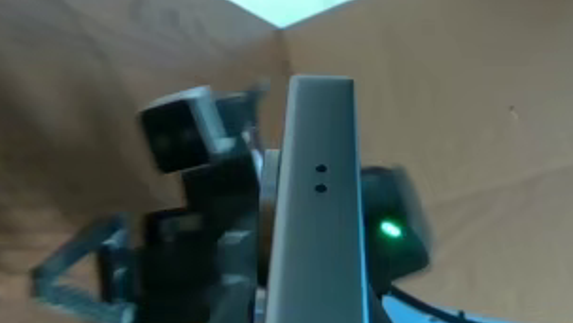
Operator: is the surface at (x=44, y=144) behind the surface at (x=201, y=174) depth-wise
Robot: yep
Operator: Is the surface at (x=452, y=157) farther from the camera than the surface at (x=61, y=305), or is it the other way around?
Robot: the surface at (x=452, y=157)
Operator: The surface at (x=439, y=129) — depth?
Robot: ~1.097 m
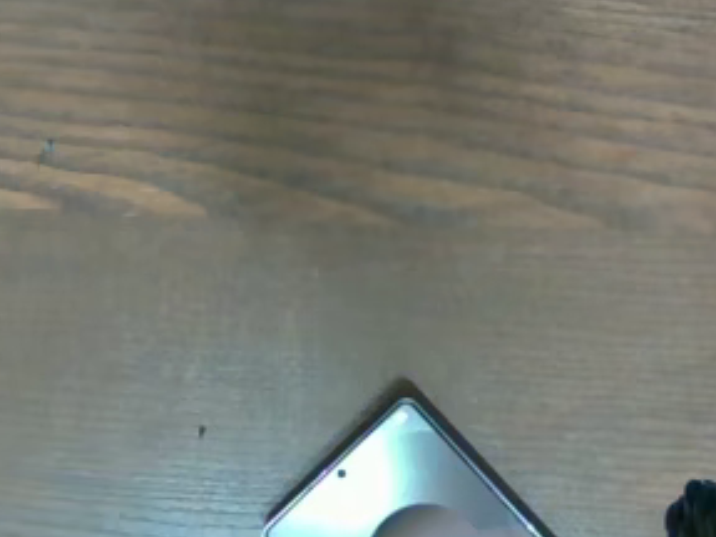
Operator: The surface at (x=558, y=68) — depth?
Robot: ~0.342 m
